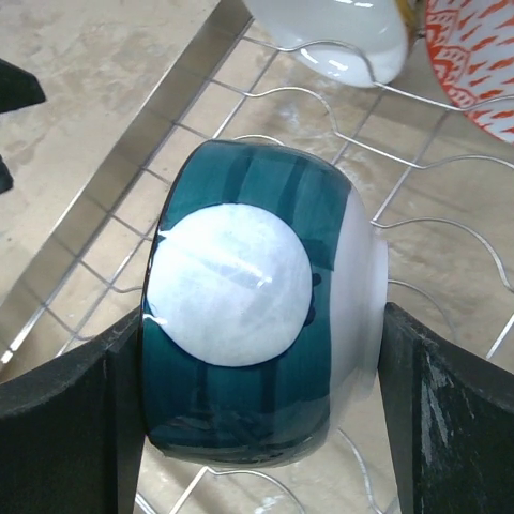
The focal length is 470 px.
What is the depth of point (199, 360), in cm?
11.5
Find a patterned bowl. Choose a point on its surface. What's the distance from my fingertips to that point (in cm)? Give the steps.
Where the fingertips would meet: pixel (267, 312), depth ≈ 15.0 cm
Patterned bowl: pixel (265, 302), depth ≈ 11.5 cm
Forward = object depth - fingertip depth = 11.5 - 15.0 = -3.5 cm
Right of the fingertips ≈ 0.0 cm
Down from the fingertips ≈ -0.6 cm
Total distance = √(forward² + right² + down²) = √((-3.5)² + 0.0² + (-0.6)²) = 3.6 cm
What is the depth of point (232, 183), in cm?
12.6
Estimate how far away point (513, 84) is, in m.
0.241
